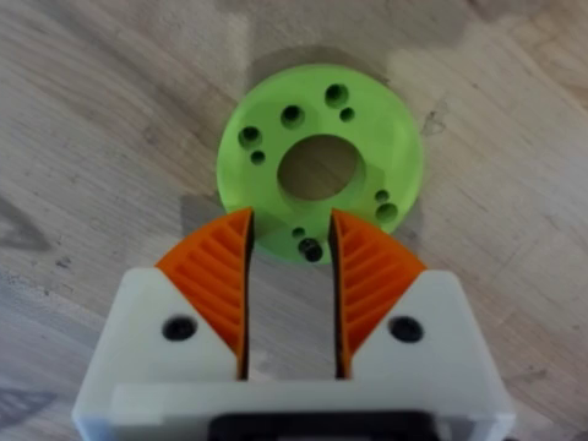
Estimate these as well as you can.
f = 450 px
The surface at (43, 129) is how far from the camera?
a. 12 centimeters
b. 19 centimeters
b.
The surface at (565, 104) is how far from the camera?
a. 21 centimeters
b. 34 centimeters
c. 13 centimeters
a.
The green disc at (320, 159) is how far from the camera?
a. 12 centimeters
b. 21 centimeters
b.
The surface at (66, 69) is how far from the camera?
a. 19 centimeters
b. 9 centimeters
a.
The surface at (38, 94) is how far from the camera?
a. 4 centimeters
b. 19 centimeters
c. 11 centimeters
d. 6 centimeters
b.
The surface at (306, 139) is how far from the camera?
a. 38 centimeters
b. 21 centimeters
c. 70 centimeters
b.
need distance the surface at (43, 129) to the green disc at (320, 159)
a. 7 centimeters
b. 12 centimeters
b.
